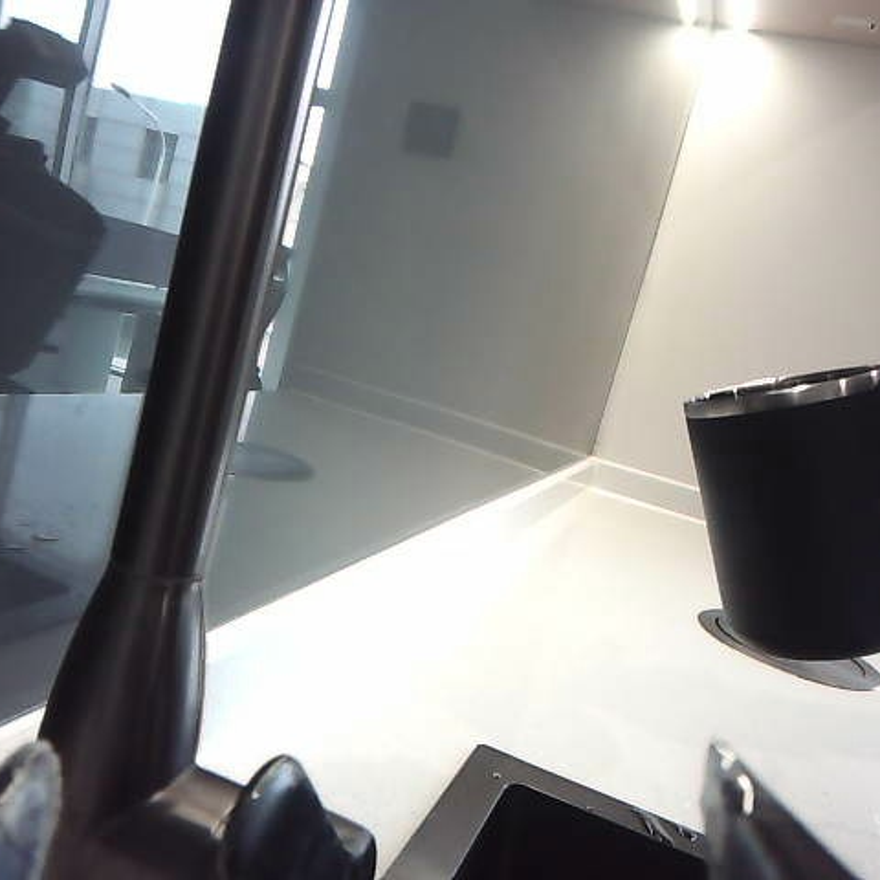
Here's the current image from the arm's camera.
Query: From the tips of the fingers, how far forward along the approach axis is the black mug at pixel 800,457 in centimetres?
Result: 23.1 cm
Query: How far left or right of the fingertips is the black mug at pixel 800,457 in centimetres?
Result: right 14.7 cm
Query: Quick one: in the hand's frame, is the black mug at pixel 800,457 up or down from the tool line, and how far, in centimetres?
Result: down 9.1 cm
